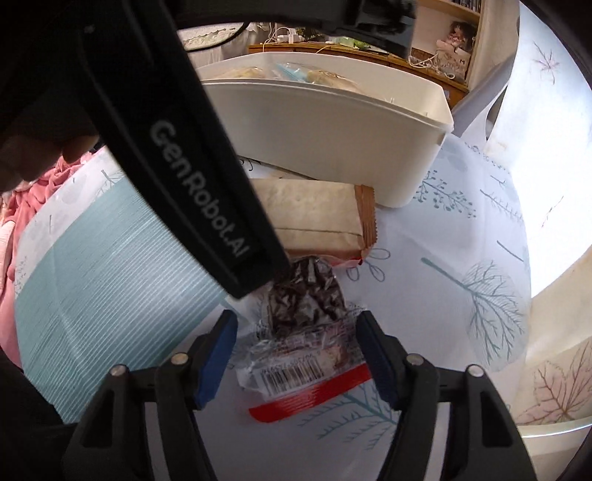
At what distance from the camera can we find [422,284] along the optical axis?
0.464ft

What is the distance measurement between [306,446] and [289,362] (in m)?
0.051

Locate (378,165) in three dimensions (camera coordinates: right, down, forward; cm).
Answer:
(5.9, -6.5, 14.7)

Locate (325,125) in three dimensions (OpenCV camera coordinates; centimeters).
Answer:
(2.0, -9.2, 14.2)

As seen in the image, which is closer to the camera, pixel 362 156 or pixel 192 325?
pixel 192 325

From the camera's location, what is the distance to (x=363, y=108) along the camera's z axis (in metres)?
0.117

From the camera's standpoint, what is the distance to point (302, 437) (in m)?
0.091

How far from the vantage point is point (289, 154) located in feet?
0.598

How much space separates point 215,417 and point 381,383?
89mm

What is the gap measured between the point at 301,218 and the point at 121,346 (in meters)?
0.152

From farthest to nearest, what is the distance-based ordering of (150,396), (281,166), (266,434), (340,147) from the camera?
(281,166)
(340,147)
(266,434)
(150,396)

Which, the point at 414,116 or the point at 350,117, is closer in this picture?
the point at 414,116

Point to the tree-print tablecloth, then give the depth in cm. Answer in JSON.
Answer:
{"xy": [463, 259], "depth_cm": 15.3}

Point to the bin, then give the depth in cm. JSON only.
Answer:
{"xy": [333, 122], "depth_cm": 13.6}

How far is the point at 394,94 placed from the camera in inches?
10.31

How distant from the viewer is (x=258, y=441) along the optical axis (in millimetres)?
88

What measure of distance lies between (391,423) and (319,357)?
60mm

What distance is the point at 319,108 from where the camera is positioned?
0.132 meters

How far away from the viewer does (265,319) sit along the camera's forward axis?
12.2 cm
